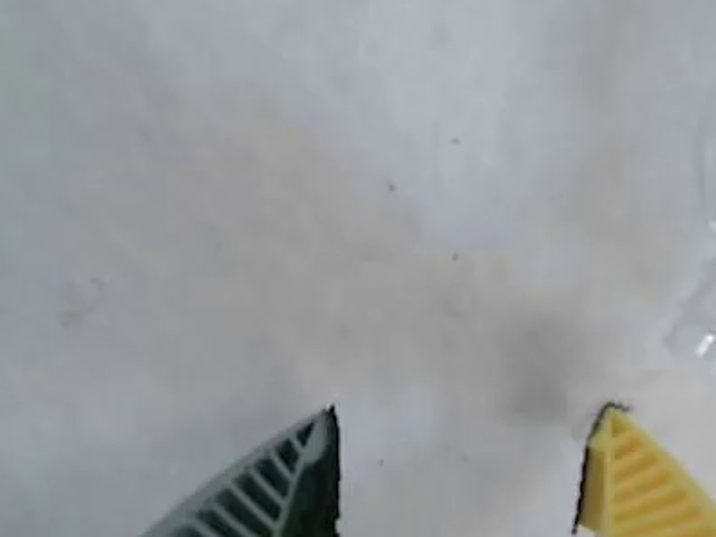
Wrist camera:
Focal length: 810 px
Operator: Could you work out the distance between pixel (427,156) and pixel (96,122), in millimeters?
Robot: approx. 64 millimeters
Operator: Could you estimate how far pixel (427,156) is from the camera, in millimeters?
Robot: approx. 152 millimeters
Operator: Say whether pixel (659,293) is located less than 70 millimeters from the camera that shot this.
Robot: no
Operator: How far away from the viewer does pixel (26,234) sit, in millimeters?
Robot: approx. 166 millimeters
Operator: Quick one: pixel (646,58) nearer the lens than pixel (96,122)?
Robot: yes
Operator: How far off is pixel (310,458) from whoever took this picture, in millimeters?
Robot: approx. 116 millimeters
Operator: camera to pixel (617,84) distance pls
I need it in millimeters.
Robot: approx. 144 millimeters
